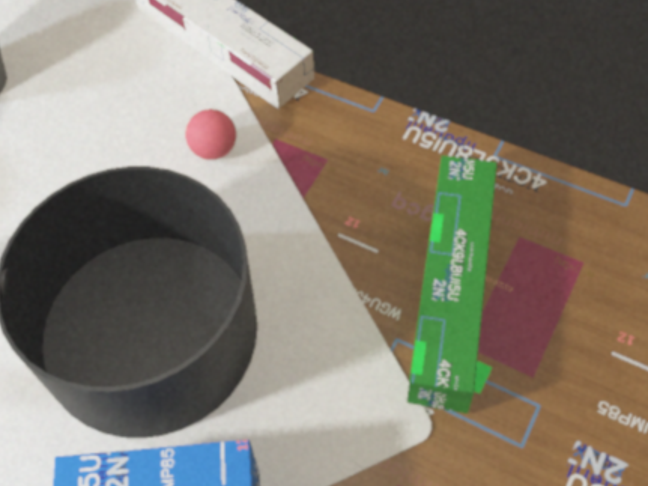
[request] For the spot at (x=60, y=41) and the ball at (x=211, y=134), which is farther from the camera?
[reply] The spot at (x=60, y=41) sits farther back.
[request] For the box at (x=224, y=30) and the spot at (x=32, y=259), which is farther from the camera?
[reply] The box at (x=224, y=30) sits farther back.
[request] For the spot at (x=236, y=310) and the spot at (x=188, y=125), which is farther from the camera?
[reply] The spot at (x=188, y=125) sits farther back.
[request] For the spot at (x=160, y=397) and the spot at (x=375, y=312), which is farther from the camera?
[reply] The spot at (x=375, y=312) sits farther back.
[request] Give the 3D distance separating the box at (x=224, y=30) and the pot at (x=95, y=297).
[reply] Close to 26.2 cm.
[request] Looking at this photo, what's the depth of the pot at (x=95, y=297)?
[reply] Depth: 67.1 cm.
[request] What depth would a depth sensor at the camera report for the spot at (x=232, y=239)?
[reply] 63.1 cm.
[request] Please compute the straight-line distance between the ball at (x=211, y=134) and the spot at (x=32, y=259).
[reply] Straight line: 17.5 cm.
